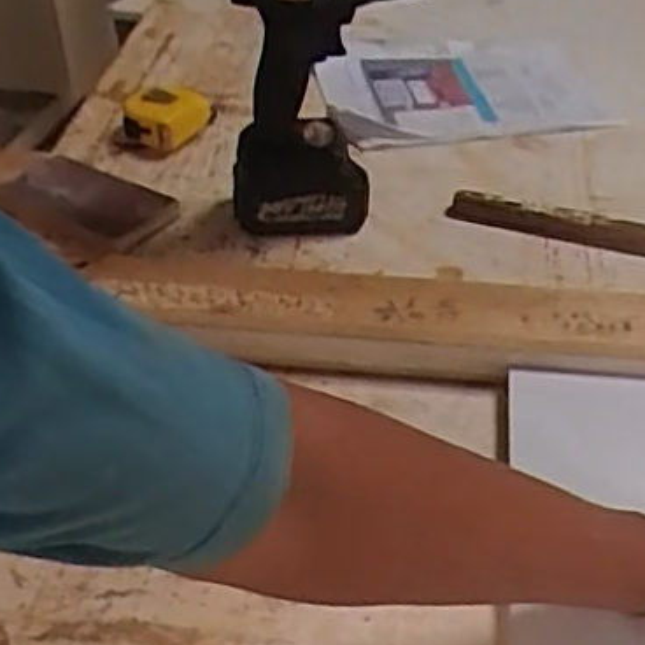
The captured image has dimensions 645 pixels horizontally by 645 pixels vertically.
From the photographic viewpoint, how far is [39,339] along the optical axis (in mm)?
286

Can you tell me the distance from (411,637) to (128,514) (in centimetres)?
29.1

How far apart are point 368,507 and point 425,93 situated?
0.79m

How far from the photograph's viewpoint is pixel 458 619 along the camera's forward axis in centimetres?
56.6

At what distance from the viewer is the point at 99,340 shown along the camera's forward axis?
0.31 metres

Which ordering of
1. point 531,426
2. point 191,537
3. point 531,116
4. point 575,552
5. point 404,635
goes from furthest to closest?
point 531,116 → point 531,426 → point 404,635 → point 575,552 → point 191,537

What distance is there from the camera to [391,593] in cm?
44.0

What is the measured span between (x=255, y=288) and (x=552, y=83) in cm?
44.4

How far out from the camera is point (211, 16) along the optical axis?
50.24 inches

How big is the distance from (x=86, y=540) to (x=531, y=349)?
46.6cm

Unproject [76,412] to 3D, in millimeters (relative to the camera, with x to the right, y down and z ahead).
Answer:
(-71, 26, 296)

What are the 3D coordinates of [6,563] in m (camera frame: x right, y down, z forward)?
(-0.188, 0.144, 0.606)

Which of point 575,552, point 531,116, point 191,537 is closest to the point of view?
point 191,537

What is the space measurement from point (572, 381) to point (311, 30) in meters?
0.34

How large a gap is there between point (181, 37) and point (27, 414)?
104.3 centimetres

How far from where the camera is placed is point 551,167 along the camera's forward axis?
3.165 feet

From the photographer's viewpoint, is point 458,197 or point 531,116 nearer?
point 458,197

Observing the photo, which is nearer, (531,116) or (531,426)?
(531,426)

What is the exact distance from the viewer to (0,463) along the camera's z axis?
28.7 cm

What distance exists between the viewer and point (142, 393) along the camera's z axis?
315 mm

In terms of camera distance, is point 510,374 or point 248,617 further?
point 510,374

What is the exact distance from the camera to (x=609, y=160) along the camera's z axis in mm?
1042

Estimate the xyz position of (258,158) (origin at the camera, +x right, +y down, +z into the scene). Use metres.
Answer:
(-0.054, -0.139, 0.883)
